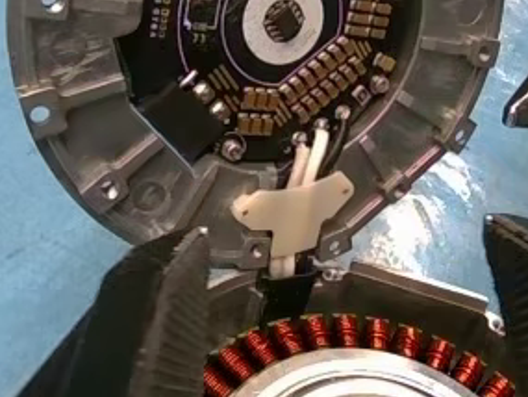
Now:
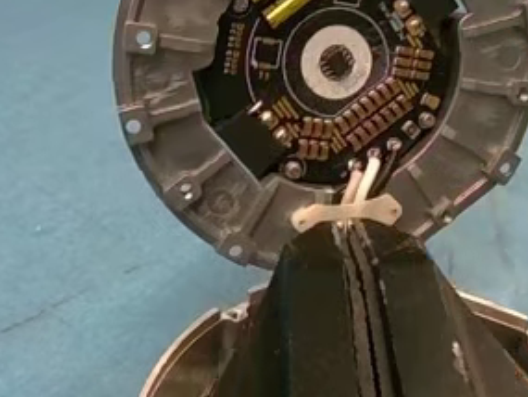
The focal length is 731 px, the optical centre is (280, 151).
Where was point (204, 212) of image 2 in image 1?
[129, 210]
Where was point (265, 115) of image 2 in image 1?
[200, 88]
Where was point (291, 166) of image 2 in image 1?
[230, 145]
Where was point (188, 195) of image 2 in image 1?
[111, 193]
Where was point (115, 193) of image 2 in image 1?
out of view
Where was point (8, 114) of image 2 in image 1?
out of view
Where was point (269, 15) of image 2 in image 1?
out of view
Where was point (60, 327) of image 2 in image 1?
out of view
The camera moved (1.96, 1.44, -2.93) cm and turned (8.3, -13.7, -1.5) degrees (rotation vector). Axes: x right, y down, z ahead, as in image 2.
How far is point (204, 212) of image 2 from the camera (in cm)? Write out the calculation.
Same point in image 1: (129, 210)
Lens distortion: small
Corrected for the turn = (129, 210) rotated by (-8.3, 13.7, 1.5) degrees = (302, 315)
Disparity in y = 315 - 212 = 103 px
Pixels from centre = 315 - 151 = 164 px
Depth = (focal length * move down - pixels from centre * move ahead) / disparity = (731 * 1.44 - 164 * (-2.93)) / 103 = (1052.64 - (-480.52)) / 103 = 1533.16 / 103 = 14.9 cm
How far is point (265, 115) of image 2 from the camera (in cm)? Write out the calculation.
Same point in image 1: (200, 88)
Lens distortion: small
Corrected for the turn = (200, 88) rotated by (-8.3, 13.7, 1.5) degrees = (376, 195)
Disparity in x = 376 - 265 = 111 px
Pixels from centre = 376 - 280 = 96 px
Depth = (focal length * move right - pixels from centre * move ahead) / disparity = (731 * 1.96 - 96 * (-2.93)) / 111 = (1432.76 - (-281.28)) / 111 = 1714.04 / 111 = 15.4 cm
